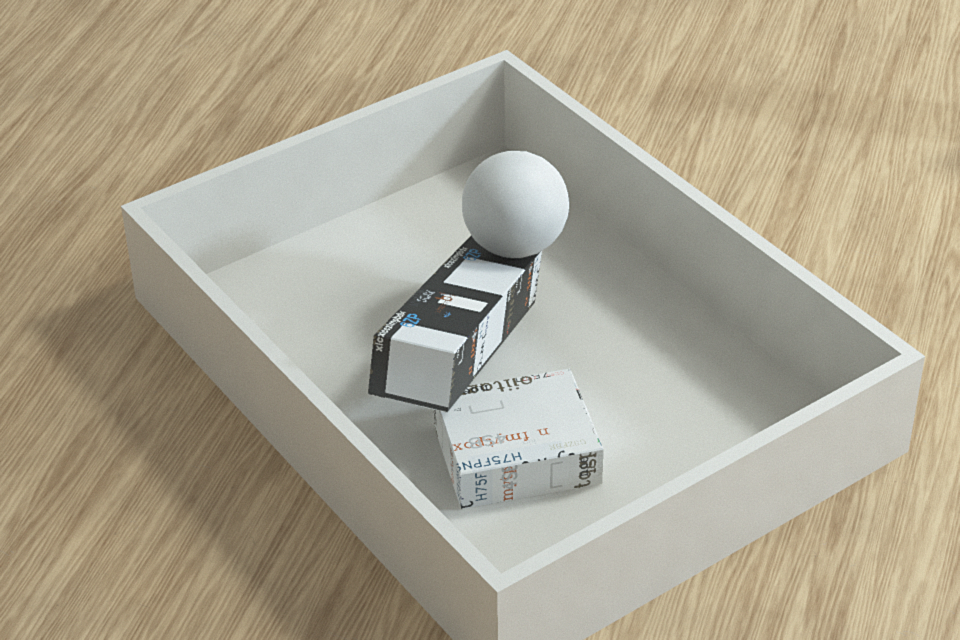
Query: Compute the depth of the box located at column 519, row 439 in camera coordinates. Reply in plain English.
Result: From the lens, the box located at column 519, row 439 is about 114 centimetres away.
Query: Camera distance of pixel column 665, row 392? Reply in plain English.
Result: Relative to the camera, pixel column 665, row 392 sits at a depth of 121 centimetres.
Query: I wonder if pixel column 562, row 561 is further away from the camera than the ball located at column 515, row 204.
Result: no
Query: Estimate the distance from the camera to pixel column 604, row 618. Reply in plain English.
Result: The camera's distance to pixel column 604, row 618 comes out to 107 centimetres.
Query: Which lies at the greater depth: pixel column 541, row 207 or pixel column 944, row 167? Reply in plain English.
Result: In this photo, of pixel column 541, row 207 and pixel column 944, row 167, the more distant one is pixel column 944, row 167.
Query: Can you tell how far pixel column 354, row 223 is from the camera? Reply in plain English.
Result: From the lens, pixel column 354, row 223 is about 134 centimetres away.
